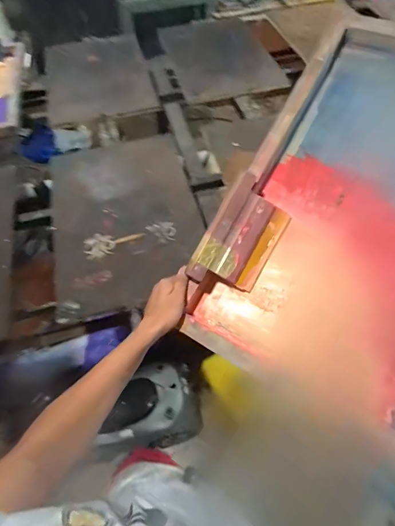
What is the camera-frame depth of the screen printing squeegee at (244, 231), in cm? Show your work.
Opposite edges: (254, 174), (194, 281)
Actual span parallel to the image plane ≈ 20.4 cm
Span in pixels = √((254 - 194)² + (281 - 174)²) = 123 px
Focal length ≈ 350 px
Distance = focal length · actual span / span in pixels = 350 · 20.4 / 123 = 58.0 cm
